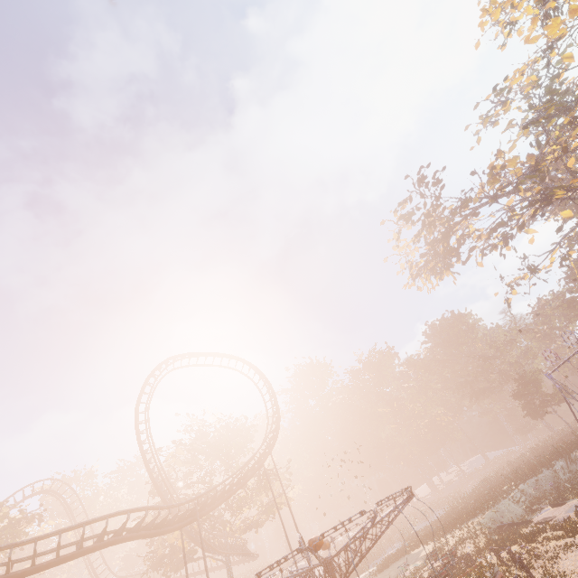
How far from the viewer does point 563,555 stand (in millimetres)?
10562

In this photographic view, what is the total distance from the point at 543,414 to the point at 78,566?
280 feet

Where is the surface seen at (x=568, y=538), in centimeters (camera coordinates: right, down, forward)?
(1153, 1030, 1192)

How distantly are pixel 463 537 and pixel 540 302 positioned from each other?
191ft

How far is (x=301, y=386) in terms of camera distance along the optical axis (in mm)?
79500

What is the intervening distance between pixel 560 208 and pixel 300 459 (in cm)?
6683

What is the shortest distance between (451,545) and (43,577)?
247 ft

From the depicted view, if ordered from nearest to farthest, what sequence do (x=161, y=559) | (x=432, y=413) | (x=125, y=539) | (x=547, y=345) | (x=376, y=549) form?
(x=125, y=539), (x=161, y=559), (x=376, y=549), (x=547, y=345), (x=432, y=413)

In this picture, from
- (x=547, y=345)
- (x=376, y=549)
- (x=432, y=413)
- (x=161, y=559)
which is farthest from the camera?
(x=432, y=413)

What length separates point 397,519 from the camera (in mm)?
51531

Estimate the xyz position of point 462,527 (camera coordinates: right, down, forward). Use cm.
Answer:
(1369, 1882, 2277)

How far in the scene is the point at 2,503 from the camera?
2634 centimetres

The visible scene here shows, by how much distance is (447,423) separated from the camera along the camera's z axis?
79.2 metres

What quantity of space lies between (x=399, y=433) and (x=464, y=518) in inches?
1728

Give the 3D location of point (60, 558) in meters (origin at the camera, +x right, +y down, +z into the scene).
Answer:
(-11.12, 13.10, 14.04)

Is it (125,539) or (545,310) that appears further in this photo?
(545,310)

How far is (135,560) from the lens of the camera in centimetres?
5172

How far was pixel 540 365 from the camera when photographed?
55500 millimetres

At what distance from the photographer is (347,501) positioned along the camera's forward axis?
65812 millimetres

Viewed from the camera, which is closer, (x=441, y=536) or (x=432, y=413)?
(x=441, y=536)

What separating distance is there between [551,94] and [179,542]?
5091 cm

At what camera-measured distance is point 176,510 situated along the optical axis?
26656 mm

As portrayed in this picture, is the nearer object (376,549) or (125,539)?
(125,539)
